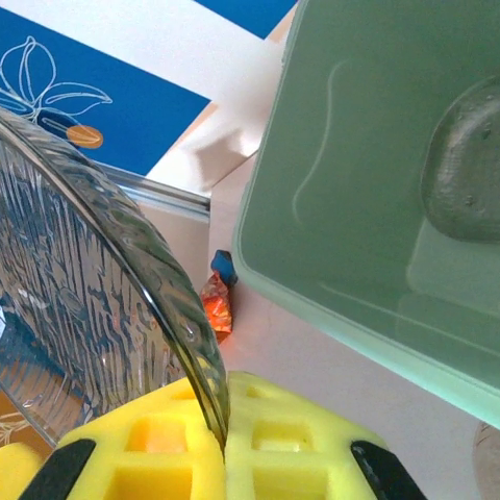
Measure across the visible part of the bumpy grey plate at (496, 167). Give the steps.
Actual size ≈ 14.1 cm
Edges: (486, 81), (486, 243)
Apparent size = 243 − 81 = 162 px
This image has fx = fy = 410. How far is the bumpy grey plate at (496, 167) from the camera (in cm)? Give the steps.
Depth = focal length × actual size ÷ apparent size = 410 × 14.1 ÷ 162 = 35.7 cm
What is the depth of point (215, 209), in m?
0.796
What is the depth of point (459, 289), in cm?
35.4
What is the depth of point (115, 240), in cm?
7.0
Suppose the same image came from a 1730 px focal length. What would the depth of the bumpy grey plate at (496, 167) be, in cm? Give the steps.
Depth = focal length × actual size ÷ apparent size = 1730 × 14.1 ÷ 162 = 150.6 cm
